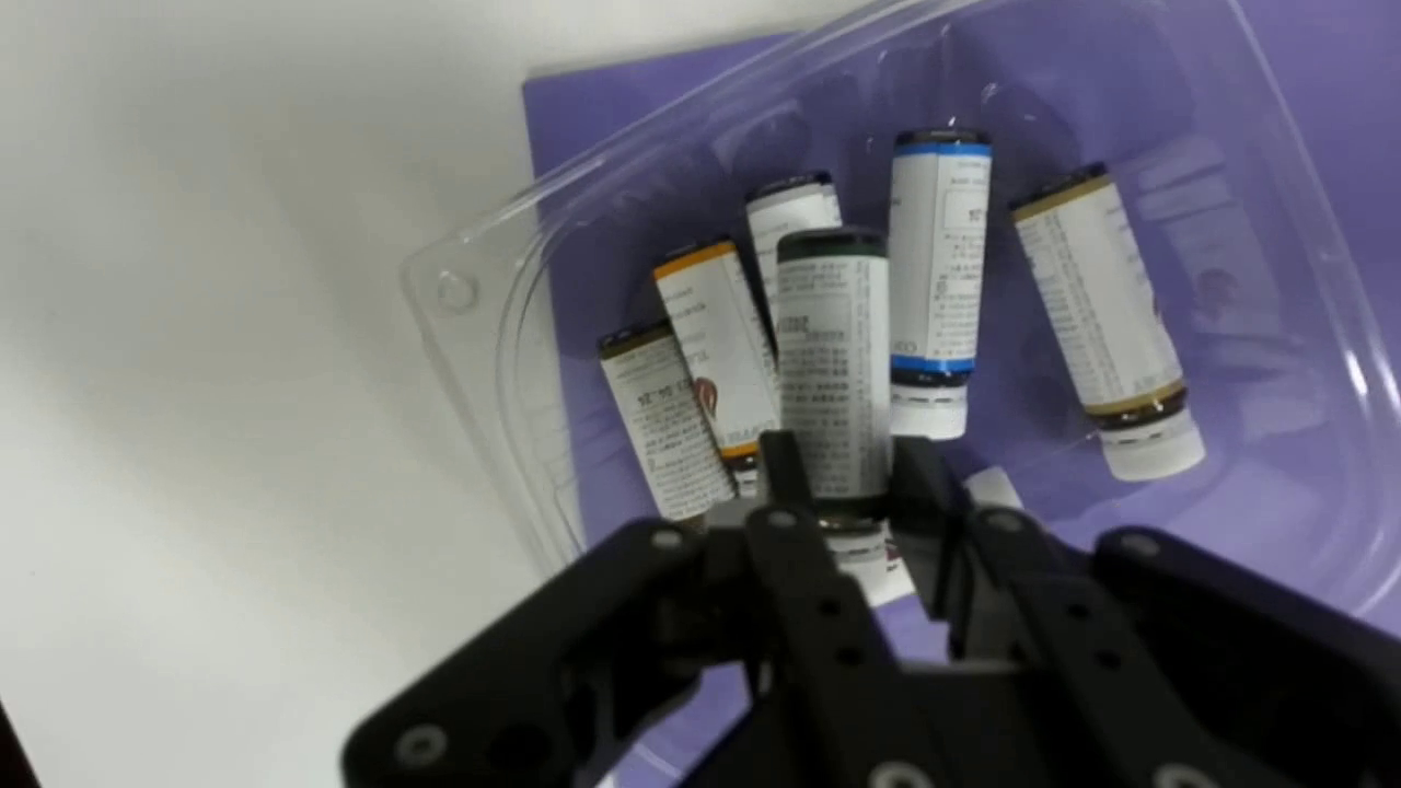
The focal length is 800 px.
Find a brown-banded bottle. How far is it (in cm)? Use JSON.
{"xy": [668, 427], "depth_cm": 22.2}
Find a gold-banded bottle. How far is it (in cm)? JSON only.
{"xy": [1103, 301], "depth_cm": 19.4}
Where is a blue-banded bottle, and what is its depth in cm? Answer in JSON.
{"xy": [940, 262], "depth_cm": 20.0}
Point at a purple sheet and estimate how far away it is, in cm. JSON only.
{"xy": [591, 100], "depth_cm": 23.8}
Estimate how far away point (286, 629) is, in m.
0.30
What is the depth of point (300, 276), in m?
0.27
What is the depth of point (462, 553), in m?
0.28
